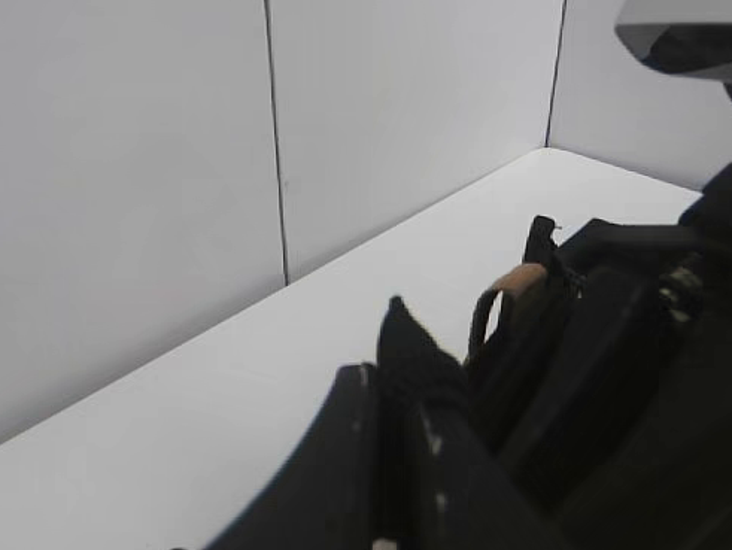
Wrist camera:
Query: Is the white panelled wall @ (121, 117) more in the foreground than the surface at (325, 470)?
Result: no
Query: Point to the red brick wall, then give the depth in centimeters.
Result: I can't find the red brick wall in this picture.
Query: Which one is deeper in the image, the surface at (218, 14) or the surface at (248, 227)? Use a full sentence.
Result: Between the surface at (248, 227) and the surface at (218, 14), the more distant from the lens is the surface at (248, 227).
